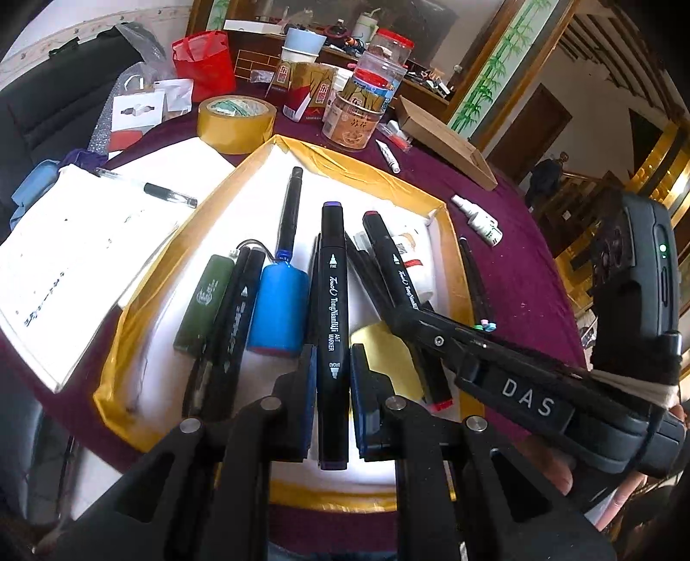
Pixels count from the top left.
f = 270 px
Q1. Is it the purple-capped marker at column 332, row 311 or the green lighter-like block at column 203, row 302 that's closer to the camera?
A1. The purple-capped marker.

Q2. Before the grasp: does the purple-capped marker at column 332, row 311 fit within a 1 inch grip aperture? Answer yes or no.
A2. Yes.

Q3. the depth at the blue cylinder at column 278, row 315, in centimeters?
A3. 17.0 centimeters.

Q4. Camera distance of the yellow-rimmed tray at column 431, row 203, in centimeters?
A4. 30.8 centimeters.

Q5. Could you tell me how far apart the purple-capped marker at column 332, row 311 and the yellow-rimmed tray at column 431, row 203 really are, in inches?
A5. 9.8 inches.

